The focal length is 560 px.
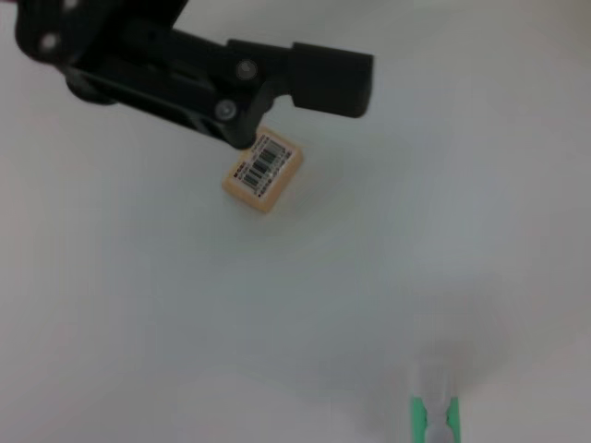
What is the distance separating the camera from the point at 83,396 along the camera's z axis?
238mm

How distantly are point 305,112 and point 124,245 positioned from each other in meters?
0.101

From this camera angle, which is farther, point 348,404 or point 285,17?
point 285,17

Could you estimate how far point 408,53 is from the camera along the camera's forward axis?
254 millimetres

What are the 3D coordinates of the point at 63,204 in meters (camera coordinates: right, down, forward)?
(-0.109, -0.008, 0.257)

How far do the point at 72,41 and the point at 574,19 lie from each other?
0.214 m

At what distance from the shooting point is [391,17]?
0.259m

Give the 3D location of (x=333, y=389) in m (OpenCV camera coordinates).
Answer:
(0.013, 0.067, 0.226)

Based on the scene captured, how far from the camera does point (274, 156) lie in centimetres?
23.7

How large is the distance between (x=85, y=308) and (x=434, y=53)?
191 mm

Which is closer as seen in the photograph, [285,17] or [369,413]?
[369,413]

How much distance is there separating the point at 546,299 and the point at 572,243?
0.084ft

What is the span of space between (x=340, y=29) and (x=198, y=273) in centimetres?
13.0

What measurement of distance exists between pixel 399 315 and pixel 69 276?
0.145 meters

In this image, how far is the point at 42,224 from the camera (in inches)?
10.10

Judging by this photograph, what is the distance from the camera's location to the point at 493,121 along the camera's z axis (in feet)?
0.796

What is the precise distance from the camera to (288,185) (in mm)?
247

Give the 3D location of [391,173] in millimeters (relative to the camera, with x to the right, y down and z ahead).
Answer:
(39, -21, 243)

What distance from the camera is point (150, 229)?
250mm

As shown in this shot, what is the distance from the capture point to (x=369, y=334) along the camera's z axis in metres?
0.229
